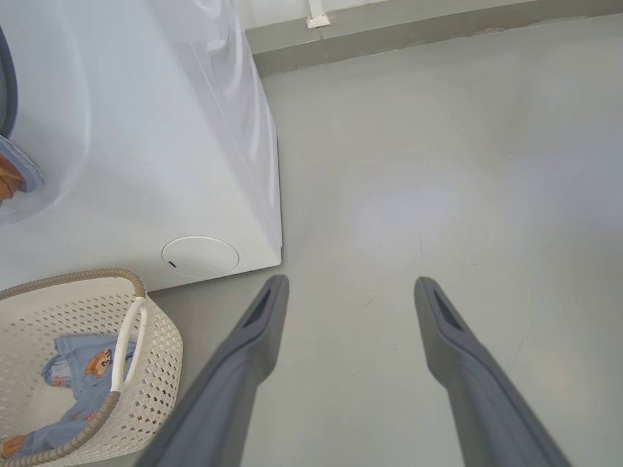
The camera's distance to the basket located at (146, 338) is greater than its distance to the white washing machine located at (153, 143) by 51 millimetres.
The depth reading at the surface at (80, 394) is 469 millimetres.
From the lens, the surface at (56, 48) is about 276 millimetres away.
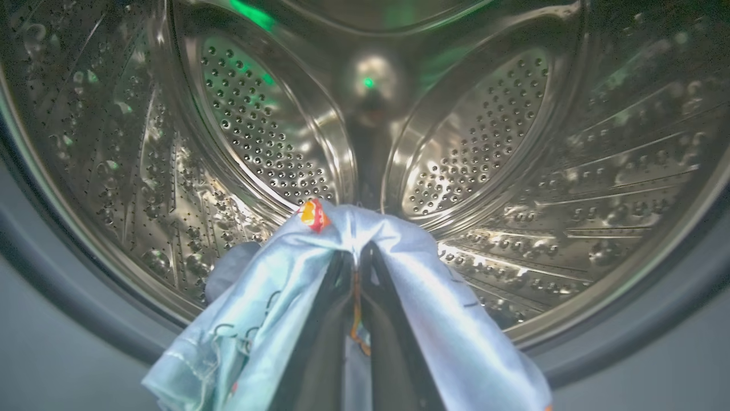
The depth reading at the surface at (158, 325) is 155 millimetres.
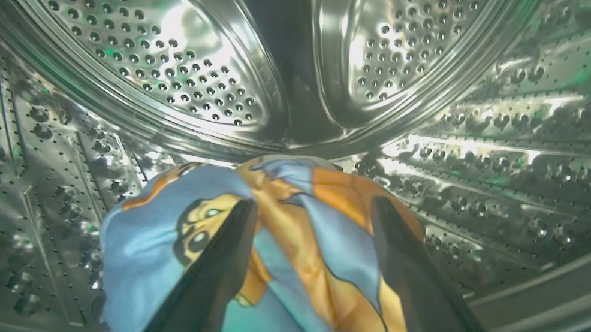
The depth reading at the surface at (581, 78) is 188 millimetres.
